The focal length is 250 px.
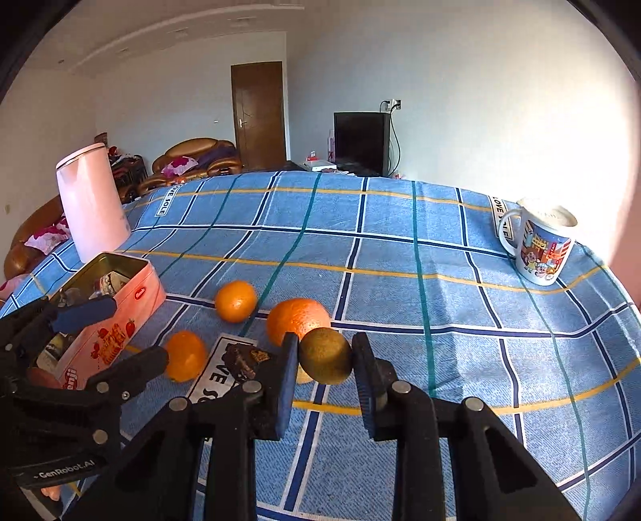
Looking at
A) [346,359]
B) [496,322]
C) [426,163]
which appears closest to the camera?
[346,359]

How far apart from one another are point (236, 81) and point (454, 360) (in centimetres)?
458.9

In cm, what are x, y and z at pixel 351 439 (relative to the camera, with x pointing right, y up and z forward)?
(1.7, -10.1, 12.8)

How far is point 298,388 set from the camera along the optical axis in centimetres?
15.9

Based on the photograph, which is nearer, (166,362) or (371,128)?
(166,362)

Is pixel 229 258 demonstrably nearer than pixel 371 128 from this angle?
Yes

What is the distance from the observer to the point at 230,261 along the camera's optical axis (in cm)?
29.0

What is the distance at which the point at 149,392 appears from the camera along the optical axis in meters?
0.14

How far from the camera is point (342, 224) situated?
0.34 m

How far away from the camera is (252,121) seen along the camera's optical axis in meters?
3.49

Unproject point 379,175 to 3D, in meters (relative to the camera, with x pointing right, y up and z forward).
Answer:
(0.369, 0.656, 1.489)

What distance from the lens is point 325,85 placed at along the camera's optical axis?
6.974ft

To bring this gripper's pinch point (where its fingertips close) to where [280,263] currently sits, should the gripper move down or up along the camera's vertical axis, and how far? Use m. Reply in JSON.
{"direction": "up", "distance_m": 0.052}

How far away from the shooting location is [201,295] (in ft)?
0.78

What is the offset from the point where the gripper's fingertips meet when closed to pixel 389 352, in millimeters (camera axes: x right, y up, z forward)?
(50, -23, 51)

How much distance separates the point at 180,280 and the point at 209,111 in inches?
166.66

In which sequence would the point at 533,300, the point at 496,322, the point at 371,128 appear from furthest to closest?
1. the point at 371,128
2. the point at 533,300
3. the point at 496,322

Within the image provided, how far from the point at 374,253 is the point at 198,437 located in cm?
27.1

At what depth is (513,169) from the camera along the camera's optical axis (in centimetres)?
77.4

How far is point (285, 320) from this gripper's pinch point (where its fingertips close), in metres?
0.04

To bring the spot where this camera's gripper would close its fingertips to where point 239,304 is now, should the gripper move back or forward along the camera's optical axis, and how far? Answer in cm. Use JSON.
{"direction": "forward", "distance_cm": 7.1}

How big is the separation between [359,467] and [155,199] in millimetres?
580

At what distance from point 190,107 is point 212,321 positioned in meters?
4.35

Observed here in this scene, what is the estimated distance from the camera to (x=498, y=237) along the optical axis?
0.29 metres

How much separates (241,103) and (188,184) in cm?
404.9

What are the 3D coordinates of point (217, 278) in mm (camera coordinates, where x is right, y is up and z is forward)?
(-120, -3, 261)

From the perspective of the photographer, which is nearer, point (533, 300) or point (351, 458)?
point (351, 458)
